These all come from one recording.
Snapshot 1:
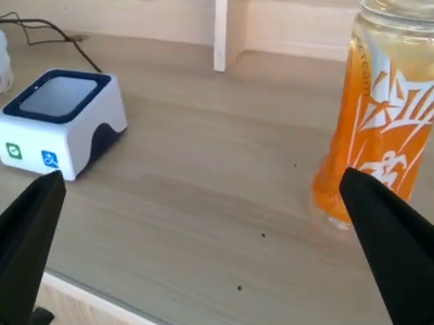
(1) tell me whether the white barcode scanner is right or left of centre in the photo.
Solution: left
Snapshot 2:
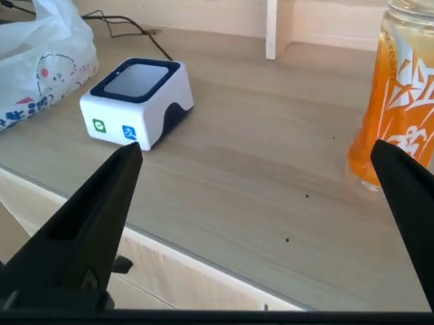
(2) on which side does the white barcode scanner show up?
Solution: left
